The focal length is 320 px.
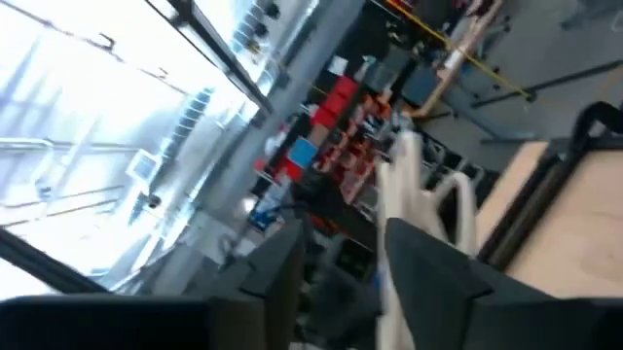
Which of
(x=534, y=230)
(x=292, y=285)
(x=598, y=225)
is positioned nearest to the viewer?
(x=292, y=285)

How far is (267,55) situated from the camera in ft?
14.309

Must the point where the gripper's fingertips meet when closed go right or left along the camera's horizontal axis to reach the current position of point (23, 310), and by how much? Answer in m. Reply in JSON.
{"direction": "left", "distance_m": 0.043}

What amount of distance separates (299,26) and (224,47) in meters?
2.067

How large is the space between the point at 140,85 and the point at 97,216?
1.627 m

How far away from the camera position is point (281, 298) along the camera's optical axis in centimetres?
6.8

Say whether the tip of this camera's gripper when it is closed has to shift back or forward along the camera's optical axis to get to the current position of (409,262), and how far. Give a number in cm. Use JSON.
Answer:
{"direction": "back", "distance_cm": 2.6}

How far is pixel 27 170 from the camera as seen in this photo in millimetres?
2447

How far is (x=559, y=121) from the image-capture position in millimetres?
2060

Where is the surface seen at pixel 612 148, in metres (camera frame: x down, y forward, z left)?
(-0.048, 0.521, -0.503)

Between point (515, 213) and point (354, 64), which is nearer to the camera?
point (515, 213)

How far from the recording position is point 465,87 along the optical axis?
3497 mm

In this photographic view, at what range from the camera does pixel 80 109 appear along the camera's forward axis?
2.589 metres

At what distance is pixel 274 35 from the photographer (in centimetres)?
433.2

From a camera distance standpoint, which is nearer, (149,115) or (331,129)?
(331,129)

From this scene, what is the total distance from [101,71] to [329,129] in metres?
1.970

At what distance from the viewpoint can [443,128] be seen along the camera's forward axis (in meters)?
3.740

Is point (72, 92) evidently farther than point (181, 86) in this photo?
No

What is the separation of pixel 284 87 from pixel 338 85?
7.888ft

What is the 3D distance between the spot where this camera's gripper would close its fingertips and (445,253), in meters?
0.040

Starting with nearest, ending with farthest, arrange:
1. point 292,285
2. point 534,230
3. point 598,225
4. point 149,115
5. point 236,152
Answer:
point 292,285
point 598,225
point 534,230
point 149,115
point 236,152

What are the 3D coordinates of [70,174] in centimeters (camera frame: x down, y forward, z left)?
(-2.3, 282.6, 220.7)

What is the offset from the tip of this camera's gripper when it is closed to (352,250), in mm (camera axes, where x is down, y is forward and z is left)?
(65, 247, -35)

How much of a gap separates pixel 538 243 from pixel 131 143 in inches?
149.40

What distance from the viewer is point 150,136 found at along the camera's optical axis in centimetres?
367.2

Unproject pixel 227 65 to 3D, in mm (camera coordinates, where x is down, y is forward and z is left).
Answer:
(-1037, 2908, 797)

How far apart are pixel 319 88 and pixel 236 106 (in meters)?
1.196
